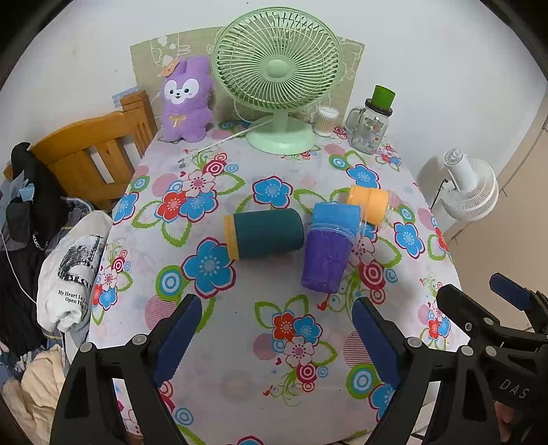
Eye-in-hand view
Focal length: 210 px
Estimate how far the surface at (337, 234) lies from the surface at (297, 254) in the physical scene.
It's about 82 mm.
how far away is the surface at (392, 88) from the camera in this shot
Close to 436 mm.
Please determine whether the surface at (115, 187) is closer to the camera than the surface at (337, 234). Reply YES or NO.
NO
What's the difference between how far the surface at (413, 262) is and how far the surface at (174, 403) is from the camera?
by 143 mm
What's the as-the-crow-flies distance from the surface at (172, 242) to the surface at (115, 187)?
Estimated: 568 mm.
